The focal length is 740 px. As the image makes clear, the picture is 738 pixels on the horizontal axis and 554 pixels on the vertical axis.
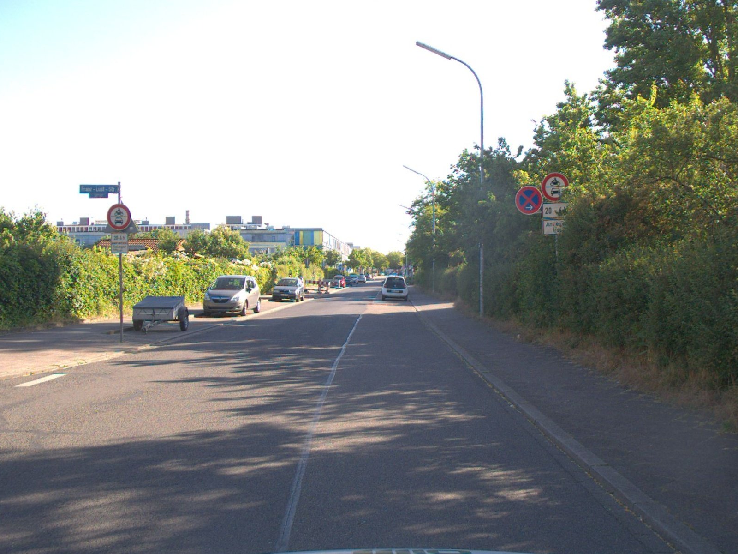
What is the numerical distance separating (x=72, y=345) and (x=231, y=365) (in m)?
4.82

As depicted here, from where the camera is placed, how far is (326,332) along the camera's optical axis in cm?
1905

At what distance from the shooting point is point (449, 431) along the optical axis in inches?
288

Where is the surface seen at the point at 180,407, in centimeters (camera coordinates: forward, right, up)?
(857, -217, -142)

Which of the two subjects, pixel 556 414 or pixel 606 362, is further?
pixel 606 362

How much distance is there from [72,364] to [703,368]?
10229mm

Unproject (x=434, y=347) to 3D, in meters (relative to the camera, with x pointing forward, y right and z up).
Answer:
(15.45, 1.37, -1.39)

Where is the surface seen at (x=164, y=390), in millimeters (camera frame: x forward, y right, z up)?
(10063, -2750, -1452)

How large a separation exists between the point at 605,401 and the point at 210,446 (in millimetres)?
4654

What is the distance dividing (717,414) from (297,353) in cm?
834

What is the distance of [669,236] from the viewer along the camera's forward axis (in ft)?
34.1

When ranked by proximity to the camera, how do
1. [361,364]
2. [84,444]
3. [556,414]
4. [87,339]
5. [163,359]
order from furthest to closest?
[87,339] → [163,359] → [361,364] → [556,414] → [84,444]

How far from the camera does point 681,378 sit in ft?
30.0

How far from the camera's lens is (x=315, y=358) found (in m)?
13.4

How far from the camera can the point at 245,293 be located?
30412mm

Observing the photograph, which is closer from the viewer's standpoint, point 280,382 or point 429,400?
point 429,400

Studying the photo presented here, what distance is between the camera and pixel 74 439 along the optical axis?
7.02 metres

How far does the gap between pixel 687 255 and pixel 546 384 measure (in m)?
2.40

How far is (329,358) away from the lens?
13544 mm

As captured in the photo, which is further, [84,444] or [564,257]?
[564,257]

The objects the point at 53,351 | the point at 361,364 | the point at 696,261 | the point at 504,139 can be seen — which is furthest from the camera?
the point at 504,139

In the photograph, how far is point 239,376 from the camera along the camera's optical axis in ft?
36.9

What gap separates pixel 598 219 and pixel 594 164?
4638 mm
